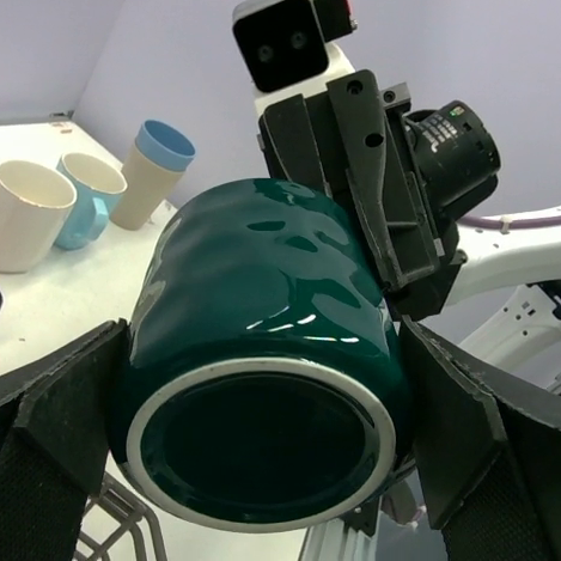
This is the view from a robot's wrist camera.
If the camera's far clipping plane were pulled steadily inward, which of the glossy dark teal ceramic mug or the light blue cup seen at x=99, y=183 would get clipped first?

the light blue cup

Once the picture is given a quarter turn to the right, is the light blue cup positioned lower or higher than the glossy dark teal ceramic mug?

higher

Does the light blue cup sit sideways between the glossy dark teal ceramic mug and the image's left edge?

yes

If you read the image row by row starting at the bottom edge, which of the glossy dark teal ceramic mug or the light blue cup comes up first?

the glossy dark teal ceramic mug

